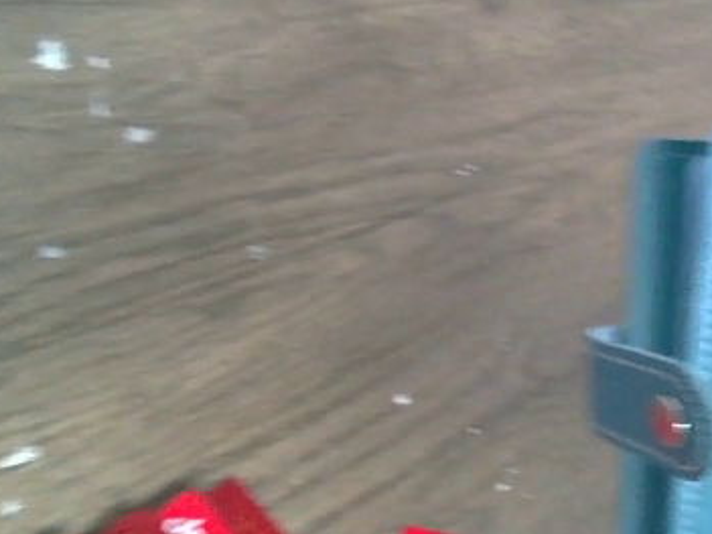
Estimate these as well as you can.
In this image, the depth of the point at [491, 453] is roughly 34 cm.
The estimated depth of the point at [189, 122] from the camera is 35 cm.
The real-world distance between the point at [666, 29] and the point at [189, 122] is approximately 35 cm.
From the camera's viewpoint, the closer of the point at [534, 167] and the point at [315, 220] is the point at [315, 220].
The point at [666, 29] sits 53 cm from the camera.
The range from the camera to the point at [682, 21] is 55 cm.
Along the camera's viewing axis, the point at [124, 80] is 35 cm out.
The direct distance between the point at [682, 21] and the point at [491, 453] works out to 37 cm.
